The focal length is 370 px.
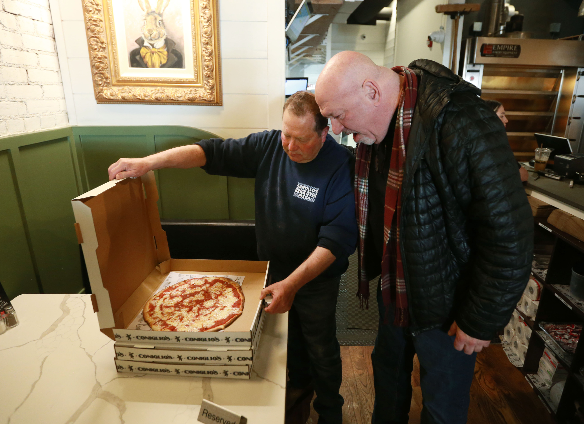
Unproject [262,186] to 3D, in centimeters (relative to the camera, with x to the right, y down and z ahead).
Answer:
(-13, -11, 158)

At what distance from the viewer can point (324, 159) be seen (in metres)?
1.47

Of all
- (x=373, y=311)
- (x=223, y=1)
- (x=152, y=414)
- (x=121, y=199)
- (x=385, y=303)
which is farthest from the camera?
(x=373, y=311)

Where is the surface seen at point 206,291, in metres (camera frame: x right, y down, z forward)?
(-0.28, 0.25, 1.17)

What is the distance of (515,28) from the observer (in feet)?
14.7

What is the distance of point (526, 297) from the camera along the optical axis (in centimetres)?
224

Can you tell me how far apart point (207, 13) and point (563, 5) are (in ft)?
16.7

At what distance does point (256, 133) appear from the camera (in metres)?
1.66

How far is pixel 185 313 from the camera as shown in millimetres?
1073

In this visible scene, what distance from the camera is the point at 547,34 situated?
4830 mm

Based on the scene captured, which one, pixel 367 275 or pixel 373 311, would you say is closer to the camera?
pixel 367 275

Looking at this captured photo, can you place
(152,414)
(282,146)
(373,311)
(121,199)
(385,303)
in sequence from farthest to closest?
(373,311), (282,146), (385,303), (121,199), (152,414)

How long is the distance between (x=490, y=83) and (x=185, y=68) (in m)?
3.81

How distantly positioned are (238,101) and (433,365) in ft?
5.77

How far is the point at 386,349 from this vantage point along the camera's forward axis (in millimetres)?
1482

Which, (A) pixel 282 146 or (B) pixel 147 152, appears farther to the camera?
(B) pixel 147 152

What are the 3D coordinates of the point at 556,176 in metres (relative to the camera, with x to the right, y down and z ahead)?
(1.83, -0.25, 2.51)

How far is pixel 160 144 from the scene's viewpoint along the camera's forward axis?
2.31 m

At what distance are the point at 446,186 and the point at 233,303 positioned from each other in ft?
2.32

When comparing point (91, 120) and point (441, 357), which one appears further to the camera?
point (91, 120)

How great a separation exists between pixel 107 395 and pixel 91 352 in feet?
0.65

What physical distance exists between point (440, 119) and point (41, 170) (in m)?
2.00

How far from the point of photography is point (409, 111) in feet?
3.50
